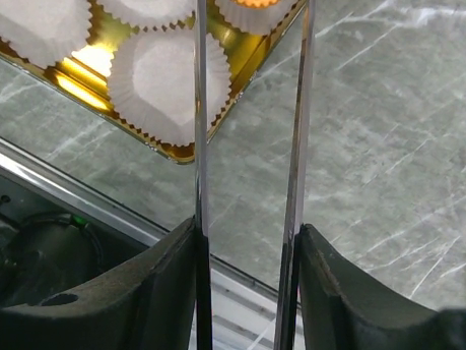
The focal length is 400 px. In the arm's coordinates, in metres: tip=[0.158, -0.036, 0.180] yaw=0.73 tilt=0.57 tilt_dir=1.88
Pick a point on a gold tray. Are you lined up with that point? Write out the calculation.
Gold tray: at (79, 76)
Going straight down, the gripper lands at: (209, 134)
Gap right in the picture: about -0.079 m
Gap up in the picture: about 0.040 m
Picture right, in the arm's axes = (cos(yaw), sin(yaw)) = (cos(0.73), sin(0.73)) = (0.745, 0.667)
Picture up, in the arm's axes = (-sin(yaw), cos(yaw)) = (-0.667, 0.745)
Move = gap right * picture right + gap up * picture up = -0.079 * (0.745, 0.667) + 0.040 * (-0.667, 0.745) = (-0.086, -0.023) m
Goal = tip + move = (0.158, -0.036) + (-0.086, -0.023) = (0.072, -0.059) m
Length of the move = sqrt((-0.086)^2 + (-0.023)^2) = 0.089 m
Lined up (within 0.02 m)? 0.089 >= 0.02, so no
